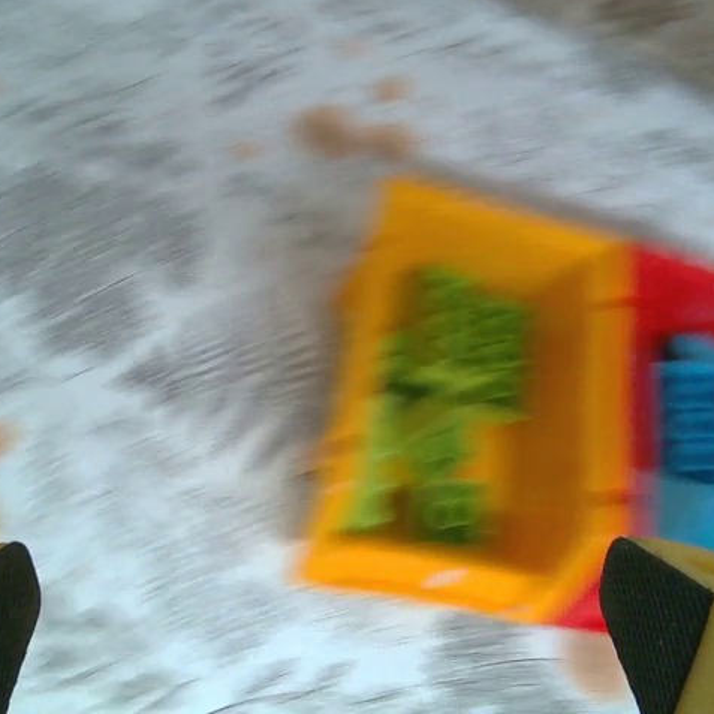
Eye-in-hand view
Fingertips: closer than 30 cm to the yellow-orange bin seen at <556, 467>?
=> yes
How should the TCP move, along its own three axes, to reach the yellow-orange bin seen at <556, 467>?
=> 11.7 cm to the right; 9.7 cm down; 15.7 cm forward
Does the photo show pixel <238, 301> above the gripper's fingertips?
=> yes
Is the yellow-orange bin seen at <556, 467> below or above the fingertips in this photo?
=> above
